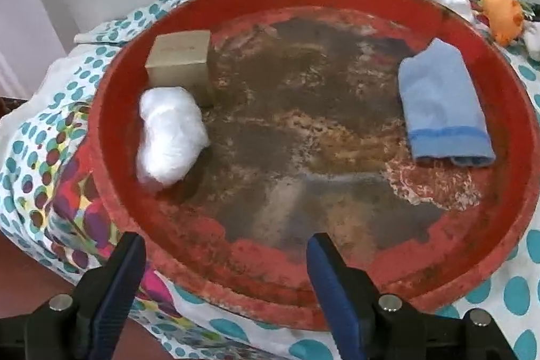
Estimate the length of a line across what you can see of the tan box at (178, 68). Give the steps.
True size ~ 4.4 cm
Endpoints: (146, 70), (208, 68)
Size in pixels = sqrt((208 - 146)**2 + (70 - 68)**2) = 62 px
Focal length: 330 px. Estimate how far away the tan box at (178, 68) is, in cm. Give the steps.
Distance from the camera = focal length * true size / size in pixels = 330 * 4.4 / 62 = 23.4 cm
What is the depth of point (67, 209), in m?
0.218
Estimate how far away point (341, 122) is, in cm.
22.2
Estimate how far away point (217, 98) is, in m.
0.257
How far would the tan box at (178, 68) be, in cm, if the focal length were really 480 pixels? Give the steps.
Distance from the camera = focal length * true size / size in pixels = 480 * 4.4 / 62 = 34.1 cm
